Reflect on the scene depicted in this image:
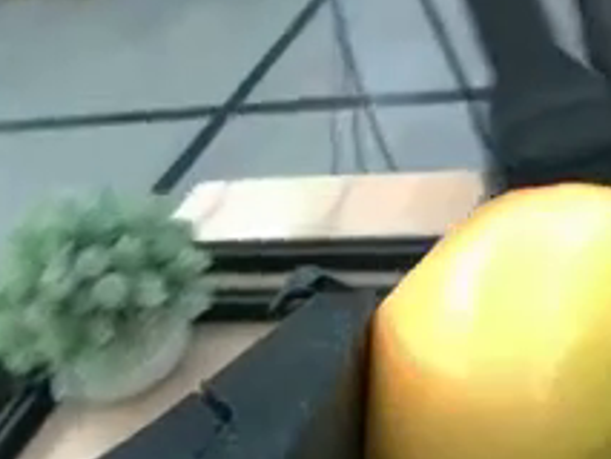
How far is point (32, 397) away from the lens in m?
0.71

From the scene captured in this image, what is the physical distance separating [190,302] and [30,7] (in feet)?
14.24

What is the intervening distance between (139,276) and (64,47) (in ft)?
11.85

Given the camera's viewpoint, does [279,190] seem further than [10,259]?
Yes

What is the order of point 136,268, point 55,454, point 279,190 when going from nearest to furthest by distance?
point 136,268, point 55,454, point 279,190

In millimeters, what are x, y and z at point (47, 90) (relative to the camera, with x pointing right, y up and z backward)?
(-950, 532, -3687)

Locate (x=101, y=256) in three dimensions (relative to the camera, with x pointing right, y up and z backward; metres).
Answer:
(-0.123, -0.015, -0.614)

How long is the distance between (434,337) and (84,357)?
1.846 ft

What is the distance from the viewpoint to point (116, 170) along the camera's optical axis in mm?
2976

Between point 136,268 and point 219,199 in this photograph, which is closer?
point 136,268

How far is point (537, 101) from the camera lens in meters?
0.50

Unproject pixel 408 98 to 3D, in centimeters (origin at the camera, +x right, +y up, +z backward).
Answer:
(30.8, 38.5, -271.9)

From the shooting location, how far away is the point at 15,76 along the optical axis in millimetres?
3940

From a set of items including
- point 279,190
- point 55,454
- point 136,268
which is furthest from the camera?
point 279,190

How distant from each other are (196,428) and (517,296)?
1.24 inches

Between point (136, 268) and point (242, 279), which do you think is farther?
point (242, 279)

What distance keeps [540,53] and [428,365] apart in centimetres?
44.9

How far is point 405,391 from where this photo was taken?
0.09m

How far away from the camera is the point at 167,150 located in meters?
2.98

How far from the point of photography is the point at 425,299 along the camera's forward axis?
92mm

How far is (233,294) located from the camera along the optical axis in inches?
28.51

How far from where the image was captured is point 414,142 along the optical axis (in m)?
2.56

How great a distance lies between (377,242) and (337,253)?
32 millimetres
